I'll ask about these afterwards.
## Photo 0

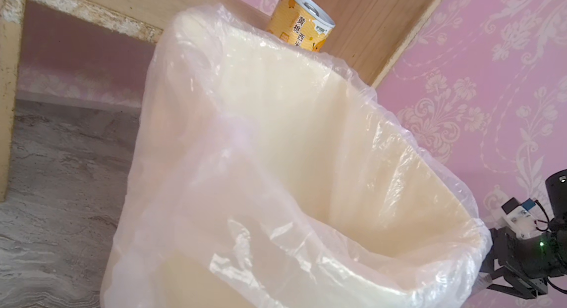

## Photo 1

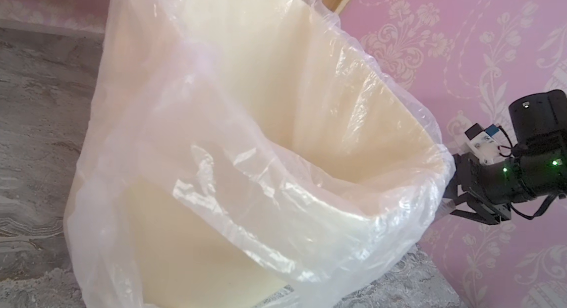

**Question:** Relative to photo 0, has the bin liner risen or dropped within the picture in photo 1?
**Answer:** Risen

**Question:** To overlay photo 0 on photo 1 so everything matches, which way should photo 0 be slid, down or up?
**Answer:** Up

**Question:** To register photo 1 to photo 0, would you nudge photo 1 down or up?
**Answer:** Down

